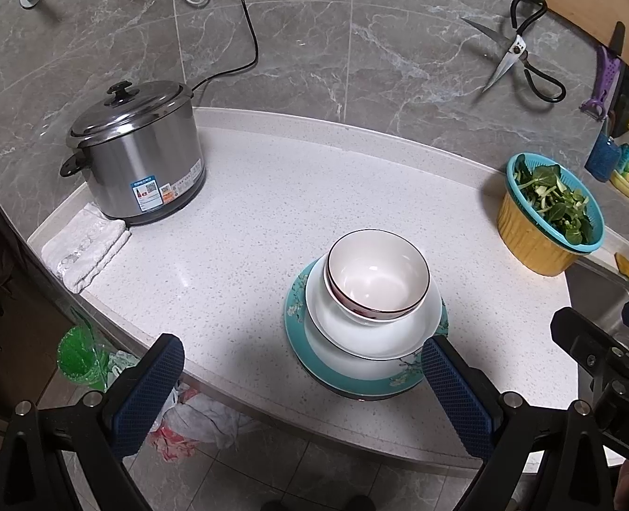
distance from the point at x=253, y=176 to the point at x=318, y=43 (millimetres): 347
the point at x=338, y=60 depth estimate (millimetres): 528
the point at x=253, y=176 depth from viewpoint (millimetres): 661
